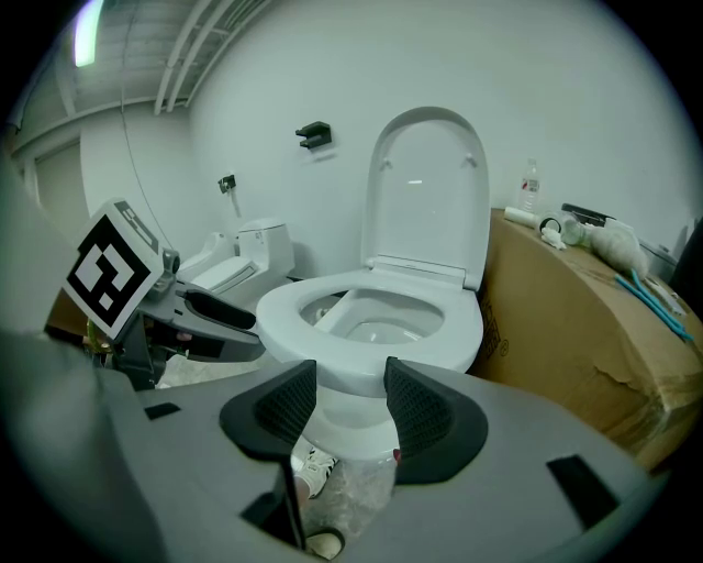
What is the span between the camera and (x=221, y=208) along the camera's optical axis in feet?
4.92

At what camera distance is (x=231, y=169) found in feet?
3.77

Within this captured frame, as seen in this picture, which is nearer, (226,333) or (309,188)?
(226,333)

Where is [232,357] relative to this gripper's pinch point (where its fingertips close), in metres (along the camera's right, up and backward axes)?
(-0.102, -0.017, -0.017)

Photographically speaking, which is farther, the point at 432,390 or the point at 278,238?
the point at 278,238

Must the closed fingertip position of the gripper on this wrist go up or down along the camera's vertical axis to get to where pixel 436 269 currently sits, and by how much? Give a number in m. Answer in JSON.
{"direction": "up", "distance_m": 0.087}

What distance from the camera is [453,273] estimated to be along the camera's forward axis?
0.44 m

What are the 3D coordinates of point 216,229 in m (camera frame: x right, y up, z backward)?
(-1.792, 0.688, -1.781)

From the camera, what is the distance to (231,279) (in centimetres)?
72.7

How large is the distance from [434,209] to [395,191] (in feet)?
0.45

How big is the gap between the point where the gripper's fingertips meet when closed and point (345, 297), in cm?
35.8

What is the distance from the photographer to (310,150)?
78.4cm

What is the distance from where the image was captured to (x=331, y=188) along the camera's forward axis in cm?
85.3

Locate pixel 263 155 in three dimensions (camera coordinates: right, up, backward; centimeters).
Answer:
(-64.0, 90.1, -93.4)

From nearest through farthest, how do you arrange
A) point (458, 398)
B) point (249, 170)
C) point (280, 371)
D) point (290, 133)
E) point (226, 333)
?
point (458, 398)
point (280, 371)
point (226, 333)
point (290, 133)
point (249, 170)

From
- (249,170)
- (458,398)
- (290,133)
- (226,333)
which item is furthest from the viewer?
(249,170)

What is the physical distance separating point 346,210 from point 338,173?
8.13 inches

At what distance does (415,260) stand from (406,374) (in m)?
0.49

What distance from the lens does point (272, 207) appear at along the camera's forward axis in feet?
3.69

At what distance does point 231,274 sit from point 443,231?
0.94 metres

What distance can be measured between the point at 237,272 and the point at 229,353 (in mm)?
807

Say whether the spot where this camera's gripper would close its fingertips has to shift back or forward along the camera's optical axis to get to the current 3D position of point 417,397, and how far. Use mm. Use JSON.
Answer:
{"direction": "back", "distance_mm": 34}

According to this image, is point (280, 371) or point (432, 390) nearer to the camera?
point (432, 390)

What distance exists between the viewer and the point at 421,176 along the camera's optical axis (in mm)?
432

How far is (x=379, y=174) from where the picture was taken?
0.49 meters

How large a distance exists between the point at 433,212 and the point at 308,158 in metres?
0.80

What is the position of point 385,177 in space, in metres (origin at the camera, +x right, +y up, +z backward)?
(0.108, 0.343, -0.490)
